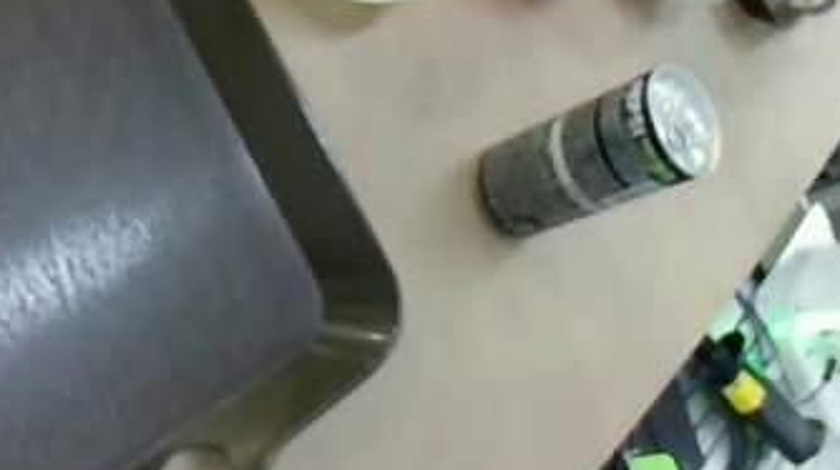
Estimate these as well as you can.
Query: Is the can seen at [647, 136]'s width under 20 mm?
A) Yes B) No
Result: B
